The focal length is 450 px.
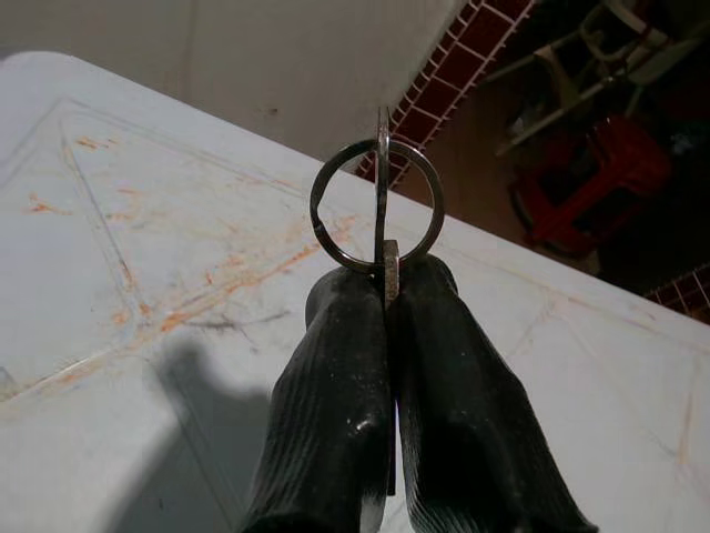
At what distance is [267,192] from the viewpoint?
0.718 ft

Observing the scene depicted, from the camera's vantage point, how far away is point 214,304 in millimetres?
174

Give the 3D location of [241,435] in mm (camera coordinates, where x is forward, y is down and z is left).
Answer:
(152, 61, 38)

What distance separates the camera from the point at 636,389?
26.4cm

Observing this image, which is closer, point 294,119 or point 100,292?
point 100,292

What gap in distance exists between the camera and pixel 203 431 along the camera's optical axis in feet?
0.484

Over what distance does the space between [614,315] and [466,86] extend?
0.378m

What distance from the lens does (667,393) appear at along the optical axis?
27.5 centimetres

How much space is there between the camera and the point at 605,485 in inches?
8.34

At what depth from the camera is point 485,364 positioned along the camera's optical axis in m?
0.064

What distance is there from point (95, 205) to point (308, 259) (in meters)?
0.090

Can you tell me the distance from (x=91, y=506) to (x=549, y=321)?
23.7cm

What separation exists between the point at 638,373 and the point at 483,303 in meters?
0.119

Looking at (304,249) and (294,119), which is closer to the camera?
(304,249)

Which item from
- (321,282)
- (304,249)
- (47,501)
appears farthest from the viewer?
(304,249)

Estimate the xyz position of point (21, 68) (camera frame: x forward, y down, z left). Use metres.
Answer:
(0.195, -0.084, 0.145)

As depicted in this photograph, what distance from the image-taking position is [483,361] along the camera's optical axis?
0.211ft
